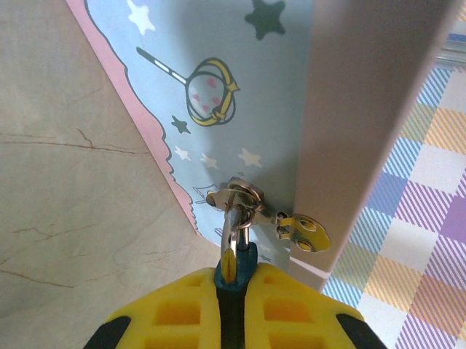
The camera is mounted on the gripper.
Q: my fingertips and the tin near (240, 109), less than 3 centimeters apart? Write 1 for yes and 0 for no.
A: 0
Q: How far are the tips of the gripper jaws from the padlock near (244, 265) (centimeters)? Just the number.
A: 1.4
